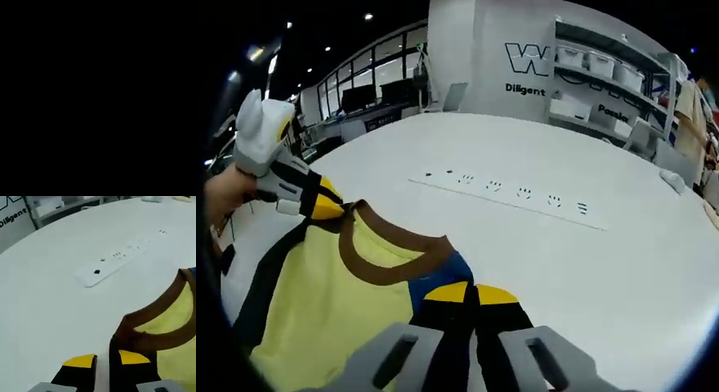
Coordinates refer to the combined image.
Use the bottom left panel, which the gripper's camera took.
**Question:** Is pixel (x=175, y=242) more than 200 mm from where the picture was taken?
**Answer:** Yes.

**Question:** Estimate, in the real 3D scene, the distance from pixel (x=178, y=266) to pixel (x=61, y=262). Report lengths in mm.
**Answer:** 242

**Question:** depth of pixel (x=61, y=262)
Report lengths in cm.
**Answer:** 27.6

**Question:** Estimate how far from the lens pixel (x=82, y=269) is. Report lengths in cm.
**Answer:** 24.0

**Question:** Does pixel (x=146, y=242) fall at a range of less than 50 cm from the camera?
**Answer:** Yes.

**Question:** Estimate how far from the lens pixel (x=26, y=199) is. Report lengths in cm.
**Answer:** 144.1

